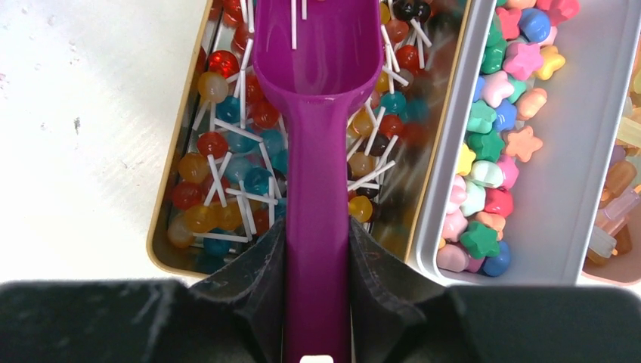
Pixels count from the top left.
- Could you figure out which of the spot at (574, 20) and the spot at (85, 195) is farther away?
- the spot at (574, 20)
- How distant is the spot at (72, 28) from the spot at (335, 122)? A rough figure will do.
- roughly 135mm
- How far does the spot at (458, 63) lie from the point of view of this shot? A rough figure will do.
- roughly 155mm
